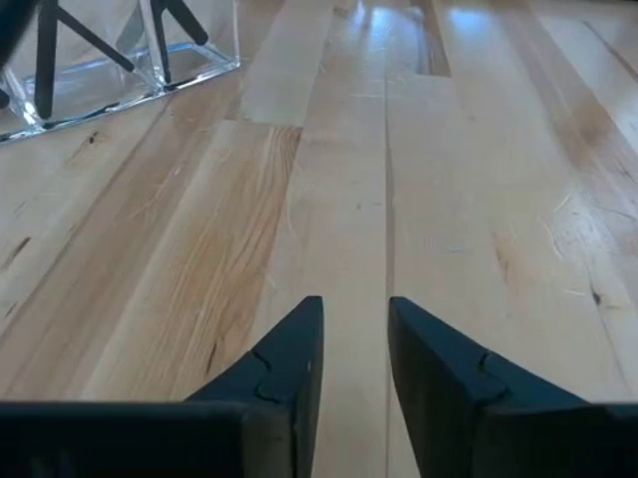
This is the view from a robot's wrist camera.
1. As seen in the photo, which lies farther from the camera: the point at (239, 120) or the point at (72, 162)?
the point at (239, 120)
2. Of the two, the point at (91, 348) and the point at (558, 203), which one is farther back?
the point at (558, 203)
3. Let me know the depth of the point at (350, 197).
0.193 metres
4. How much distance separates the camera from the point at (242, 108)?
0.244 metres
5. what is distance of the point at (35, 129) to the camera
0.220 metres
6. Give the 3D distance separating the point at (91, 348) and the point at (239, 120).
0.144 metres
